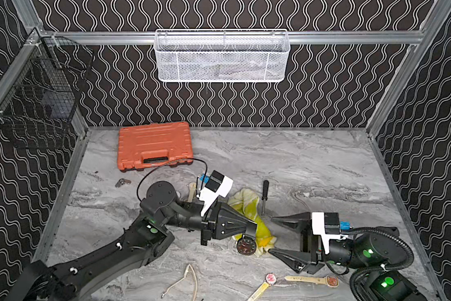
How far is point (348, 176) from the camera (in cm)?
109.0
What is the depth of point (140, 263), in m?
0.59
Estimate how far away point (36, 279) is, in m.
0.44
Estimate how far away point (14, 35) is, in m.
0.86
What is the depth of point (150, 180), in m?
1.07
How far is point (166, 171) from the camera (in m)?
1.11
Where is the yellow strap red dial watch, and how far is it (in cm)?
(270, 279), 85.7 cm
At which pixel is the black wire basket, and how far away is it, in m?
(36, 105), 0.960 m
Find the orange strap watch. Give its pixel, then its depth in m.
(330, 281), 0.846 m
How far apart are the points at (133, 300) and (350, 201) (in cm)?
75.3
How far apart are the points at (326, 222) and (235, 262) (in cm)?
42.6
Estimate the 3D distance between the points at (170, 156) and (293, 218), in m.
0.57
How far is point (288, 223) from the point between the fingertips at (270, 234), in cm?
5.6
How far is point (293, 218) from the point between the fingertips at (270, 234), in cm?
5.8
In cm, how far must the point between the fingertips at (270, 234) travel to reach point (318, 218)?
11.5
